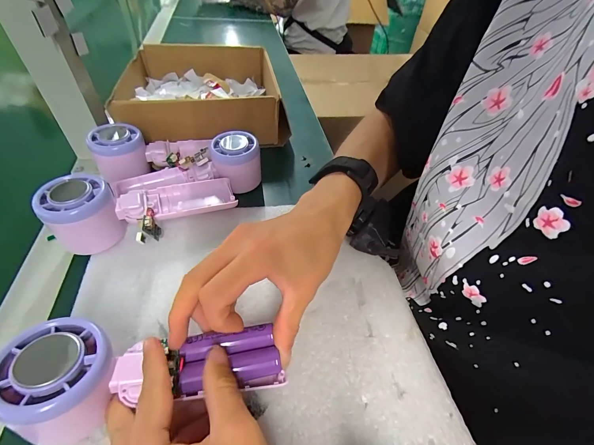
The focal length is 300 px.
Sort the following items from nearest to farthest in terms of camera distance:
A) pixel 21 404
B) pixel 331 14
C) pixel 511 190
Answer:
pixel 21 404 < pixel 511 190 < pixel 331 14

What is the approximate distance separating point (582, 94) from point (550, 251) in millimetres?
80

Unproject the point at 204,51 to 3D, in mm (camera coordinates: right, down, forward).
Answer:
(-157, -288, 500)

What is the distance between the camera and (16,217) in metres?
0.64

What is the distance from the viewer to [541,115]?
0.17 m

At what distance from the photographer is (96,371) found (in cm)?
16.9

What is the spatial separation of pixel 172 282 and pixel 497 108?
11.34 inches

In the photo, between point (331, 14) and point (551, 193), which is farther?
point (331, 14)

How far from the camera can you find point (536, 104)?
0.561 ft

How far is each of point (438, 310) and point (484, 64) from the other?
0.18m

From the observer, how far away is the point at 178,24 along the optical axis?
795 mm

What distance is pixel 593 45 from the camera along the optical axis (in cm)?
14.2

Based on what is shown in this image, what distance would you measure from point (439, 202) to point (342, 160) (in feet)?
0.32

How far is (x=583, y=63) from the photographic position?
14.5 cm

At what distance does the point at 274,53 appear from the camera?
735mm

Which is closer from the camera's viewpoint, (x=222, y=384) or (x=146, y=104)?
(x=222, y=384)

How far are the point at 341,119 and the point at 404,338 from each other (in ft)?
1.76

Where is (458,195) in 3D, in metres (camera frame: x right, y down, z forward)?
(0.119, -0.020, 0.218)

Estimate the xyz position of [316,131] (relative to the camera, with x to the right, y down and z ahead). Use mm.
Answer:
(31, -143, 466)

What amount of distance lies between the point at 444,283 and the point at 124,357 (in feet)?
0.76

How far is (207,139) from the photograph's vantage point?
0.40m

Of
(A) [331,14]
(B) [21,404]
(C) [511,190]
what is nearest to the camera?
(B) [21,404]

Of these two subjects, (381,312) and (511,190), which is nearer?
(511,190)
